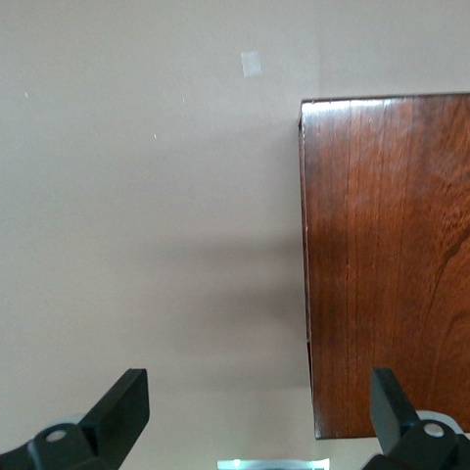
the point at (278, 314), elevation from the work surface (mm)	0
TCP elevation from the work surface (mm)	406
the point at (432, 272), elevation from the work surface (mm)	209
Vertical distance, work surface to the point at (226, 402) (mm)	0
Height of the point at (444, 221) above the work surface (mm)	209
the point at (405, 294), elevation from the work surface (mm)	209
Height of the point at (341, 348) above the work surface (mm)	209
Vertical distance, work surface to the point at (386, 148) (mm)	210
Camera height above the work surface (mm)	553
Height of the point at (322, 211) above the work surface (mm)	210
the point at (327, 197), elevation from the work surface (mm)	210
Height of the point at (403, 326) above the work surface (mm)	209
